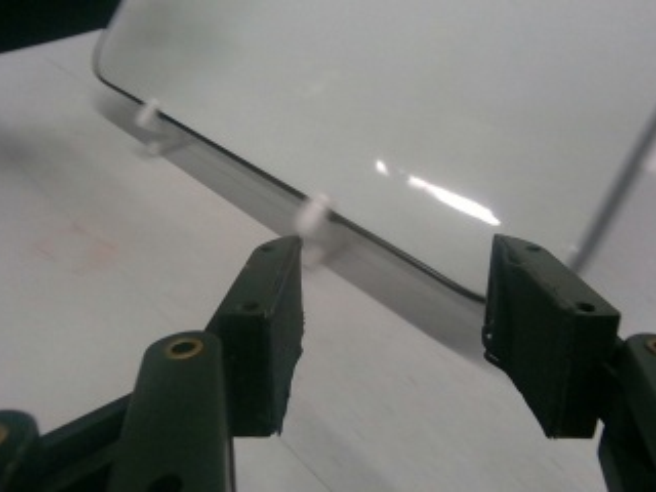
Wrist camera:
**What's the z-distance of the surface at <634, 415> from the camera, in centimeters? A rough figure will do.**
6 cm

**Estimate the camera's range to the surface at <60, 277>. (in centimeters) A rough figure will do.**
24 cm

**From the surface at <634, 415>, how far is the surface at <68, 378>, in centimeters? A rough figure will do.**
21 cm

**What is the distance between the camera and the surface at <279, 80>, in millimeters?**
259 mm

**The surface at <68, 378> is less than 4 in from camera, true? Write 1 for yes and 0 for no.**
0

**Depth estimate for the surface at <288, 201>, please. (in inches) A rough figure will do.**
11 in

